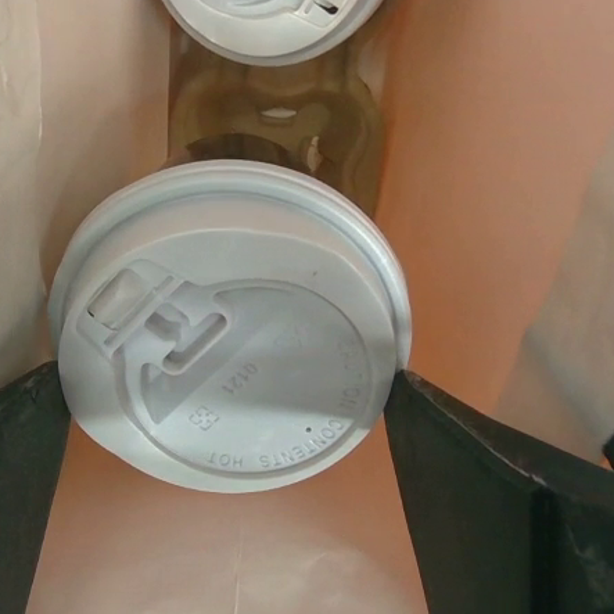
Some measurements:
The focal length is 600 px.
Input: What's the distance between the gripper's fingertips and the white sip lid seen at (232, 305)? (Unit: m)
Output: Roughly 0.023m.
